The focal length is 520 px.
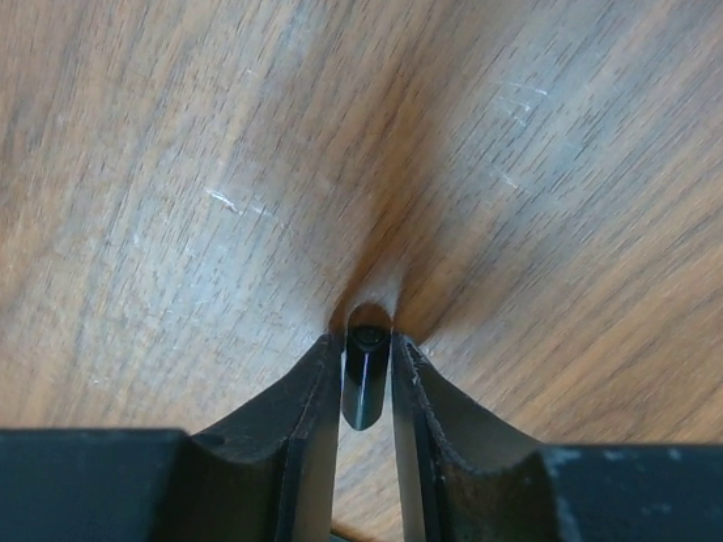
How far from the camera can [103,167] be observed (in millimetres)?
130

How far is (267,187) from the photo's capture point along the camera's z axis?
13.0 cm

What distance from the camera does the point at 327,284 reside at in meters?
0.142

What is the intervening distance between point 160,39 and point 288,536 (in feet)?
0.345

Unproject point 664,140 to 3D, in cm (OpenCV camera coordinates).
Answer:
(7.1, -3.1, 11.9)

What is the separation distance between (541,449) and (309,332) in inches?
4.67

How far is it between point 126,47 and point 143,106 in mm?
13

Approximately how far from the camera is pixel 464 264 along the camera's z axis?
0.137 m

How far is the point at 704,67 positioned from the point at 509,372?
9.2 centimetres

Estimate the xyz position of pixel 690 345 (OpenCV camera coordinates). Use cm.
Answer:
(9.5, 2.2, 14.5)

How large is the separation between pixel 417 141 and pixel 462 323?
5.3cm

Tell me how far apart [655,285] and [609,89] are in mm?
55

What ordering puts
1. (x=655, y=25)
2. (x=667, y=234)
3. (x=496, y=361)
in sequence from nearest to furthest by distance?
1. (x=655, y=25)
2. (x=667, y=234)
3. (x=496, y=361)

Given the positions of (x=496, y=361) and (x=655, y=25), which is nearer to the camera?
(x=655, y=25)

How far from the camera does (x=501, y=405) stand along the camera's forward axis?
0.159 metres

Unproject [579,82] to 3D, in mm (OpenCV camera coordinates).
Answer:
(49, -42, 114)

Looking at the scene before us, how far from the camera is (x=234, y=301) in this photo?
0.481ft

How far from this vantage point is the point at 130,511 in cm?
3.2

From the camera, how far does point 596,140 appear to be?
120 millimetres

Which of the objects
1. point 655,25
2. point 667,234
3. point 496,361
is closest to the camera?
point 655,25

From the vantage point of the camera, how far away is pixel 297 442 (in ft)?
0.255

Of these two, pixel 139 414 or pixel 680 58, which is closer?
pixel 680 58
